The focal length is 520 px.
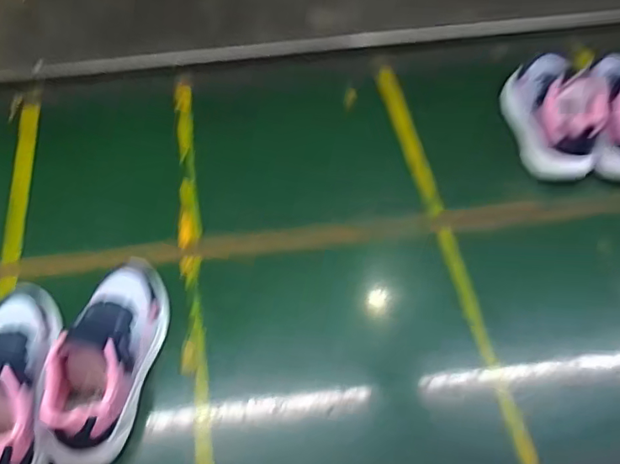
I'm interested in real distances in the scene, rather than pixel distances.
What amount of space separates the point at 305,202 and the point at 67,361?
1.341 ft

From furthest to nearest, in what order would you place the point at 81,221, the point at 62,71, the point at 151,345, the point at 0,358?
the point at 62,71
the point at 81,221
the point at 151,345
the point at 0,358

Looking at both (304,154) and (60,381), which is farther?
(304,154)

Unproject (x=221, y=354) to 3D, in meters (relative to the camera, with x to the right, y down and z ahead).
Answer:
(-0.130, 0.178, 0.738)

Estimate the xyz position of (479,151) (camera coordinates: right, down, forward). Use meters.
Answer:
(0.260, -0.122, 0.880)

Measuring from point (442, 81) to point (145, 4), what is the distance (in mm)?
526

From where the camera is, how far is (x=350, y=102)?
2.838 feet

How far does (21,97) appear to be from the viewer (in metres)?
0.842

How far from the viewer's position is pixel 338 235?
778 mm

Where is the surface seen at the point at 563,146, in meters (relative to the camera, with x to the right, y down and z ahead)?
(0.346, -0.115, 0.797)

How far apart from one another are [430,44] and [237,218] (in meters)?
0.507

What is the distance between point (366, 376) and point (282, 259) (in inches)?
8.21

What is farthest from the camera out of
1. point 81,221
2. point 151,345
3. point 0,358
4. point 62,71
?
point 62,71

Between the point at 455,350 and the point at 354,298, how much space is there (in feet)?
0.503

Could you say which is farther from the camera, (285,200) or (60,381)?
(285,200)

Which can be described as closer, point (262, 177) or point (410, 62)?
point (262, 177)

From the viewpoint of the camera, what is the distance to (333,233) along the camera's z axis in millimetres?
778

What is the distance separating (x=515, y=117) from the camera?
2.852 ft

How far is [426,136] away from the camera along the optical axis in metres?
0.892

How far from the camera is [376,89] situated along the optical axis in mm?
903

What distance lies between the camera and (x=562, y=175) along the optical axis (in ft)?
2.637

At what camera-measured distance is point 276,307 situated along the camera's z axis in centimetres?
77.1

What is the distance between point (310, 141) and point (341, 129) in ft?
0.158
